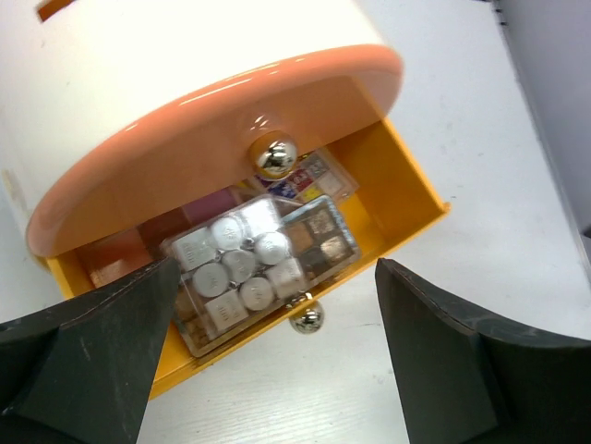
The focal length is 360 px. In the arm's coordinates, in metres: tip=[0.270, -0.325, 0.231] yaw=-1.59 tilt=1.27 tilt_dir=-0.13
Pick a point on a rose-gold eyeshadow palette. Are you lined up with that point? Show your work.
Rose-gold eyeshadow palette: pixel (325, 247)
Going straight down, the gripper lands at: (235, 297)
Error right in the image ≈ 0.055 m
Error up in the image ≈ 0.035 m
Image right, in the arm's axes = (cos(yaw), sin(yaw)) = (cos(-1.59), sin(-1.59)) = (-0.019, -1.000)
Image up, in the arm's axes = (-sin(yaw), cos(yaw)) = (1.000, -0.019)
Move = error right × image right + error up × image up = 0.055 × (-0.019, -1.000) + 0.035 × (1.000, -0.019) = (0.034, -0.056) m
New position = tip + move = (0.270, -0.325) + (0.034, -0.056) = (0.304, -0.381) m
Length of the move = √(0.034² + (-0.056)²) = 0.066 m
Lined up (within 0.02 m)? 0.066 ≥ 0.02, so no
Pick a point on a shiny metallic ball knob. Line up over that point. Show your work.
Shiny metallic ball knob: pixel (273, 152)
Going straight down, the gripper lands at: (235, 297)
Error right in the image ≈ -0.005 m (measured in the arm's xy plane; from this camera angle, the point appears right of the landing spot)
Error up in the image ≈ 0.048 m
Image right, in the arm's axes = (cos(yaw), sin(yaw)) = (cos(-1.59), sin(-1.59)) = (-0.019, -1.000)
Image up, in the arm's axes = (-sin(yaw), cos(yaw)) = (1.000, -0.019)
Move = error right × image right + error up × image up = -0.005 × (-0.019, -1.000) + 0.048 × (1.000, -0.019) = (0.048, 0.004) m
New position = tip + move = (0.270, -0.325) + (0.048, 0.004) = (0.318, -0.321) m
Length of the move = √(0.048² + 0.004²) = 0.048 m
Lined up to begin with (within 0.02 m)? 0.048 ≥ 0.02, so no
